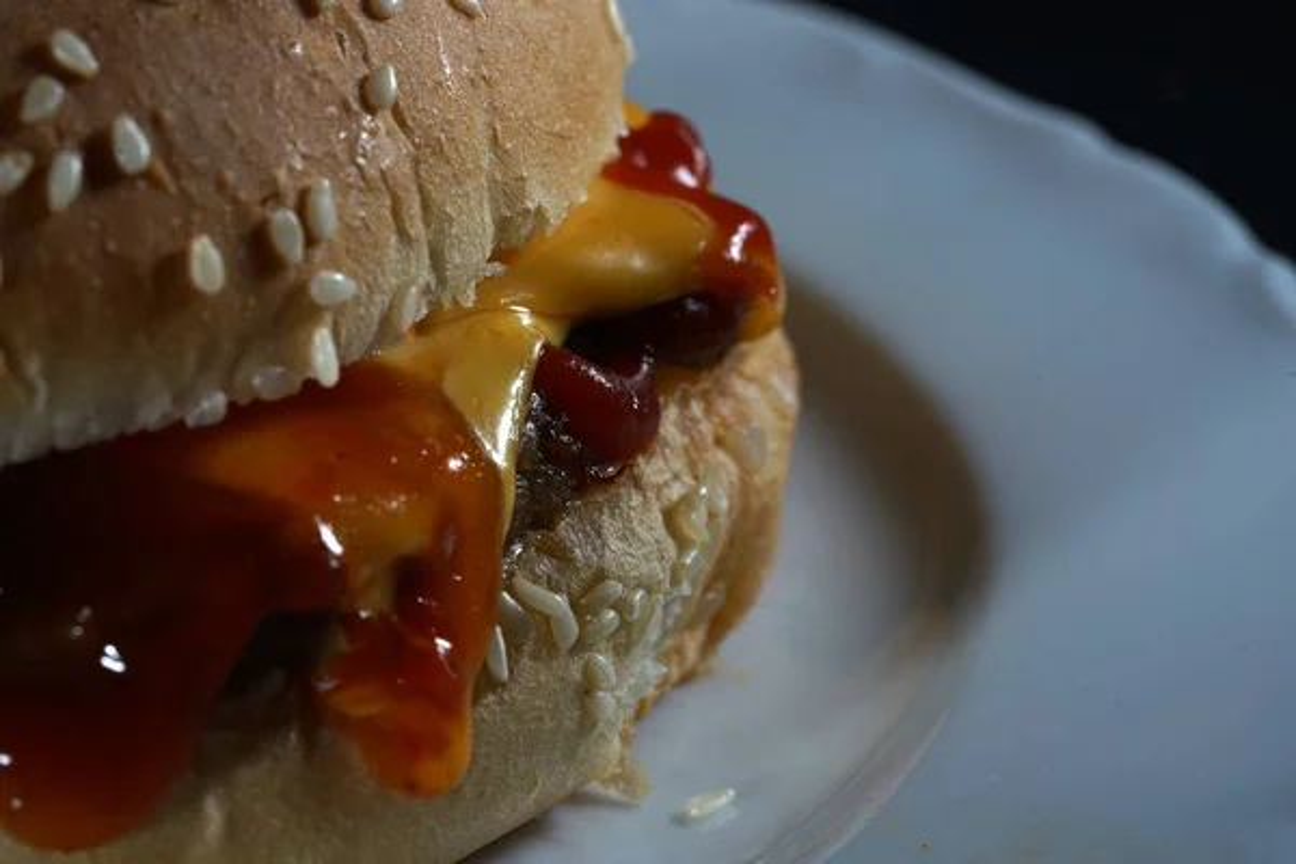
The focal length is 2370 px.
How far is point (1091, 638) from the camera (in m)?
0.17
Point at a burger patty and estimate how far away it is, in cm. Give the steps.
Location: (551, 465)
Edges: (219, 724), (737, 301)
Apparent size = sqrt((737 - 219)^2 + (724 - 301)^2) = 669 px
Actual size ≈ 4.3 cm
Depth = focal length * actual size / apparent size = 2370 * 4.3 / 669 = 15.2 cm
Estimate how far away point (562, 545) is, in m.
0.15
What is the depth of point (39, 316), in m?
0.13
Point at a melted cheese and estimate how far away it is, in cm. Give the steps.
Location: (547, 305)
Edges: (448, 396), (681, 201)
Apparent size = sqrt((681 - 448)^2 + (396 - 201)^2) = 304 px
Actual size ≈ 1.9 cm
Depth = focal length * actual size / apparent size = 2370 * 1.9 / 304 = 14.8 cm
